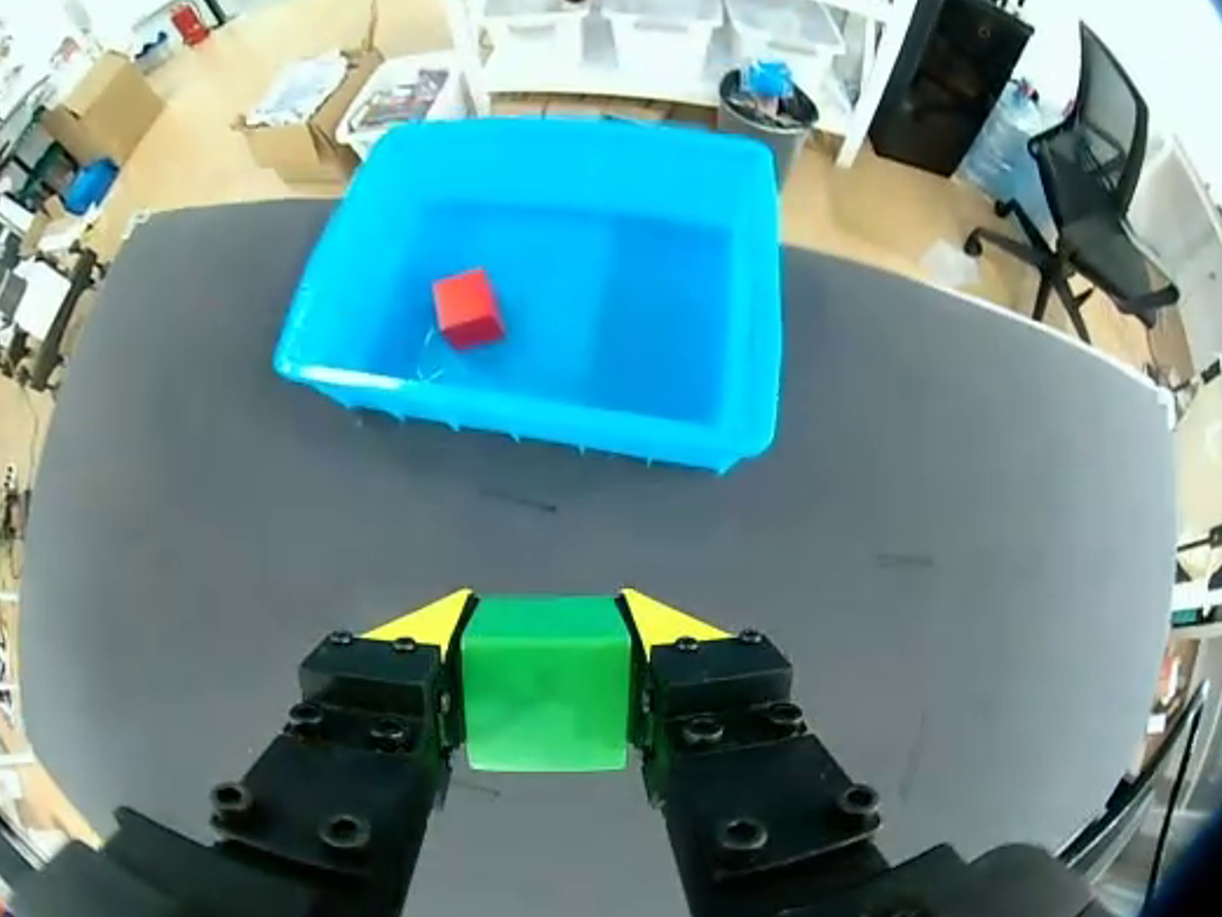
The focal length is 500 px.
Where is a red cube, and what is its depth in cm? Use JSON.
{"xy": [463, 303], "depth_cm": 24.8}
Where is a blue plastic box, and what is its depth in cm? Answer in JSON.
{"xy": [653, 378], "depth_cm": 25.7}
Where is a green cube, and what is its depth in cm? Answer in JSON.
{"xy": [542, 678], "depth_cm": 8.7}
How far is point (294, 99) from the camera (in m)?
1.083
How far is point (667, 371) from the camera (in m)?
0.257
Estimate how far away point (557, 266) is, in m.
0.282
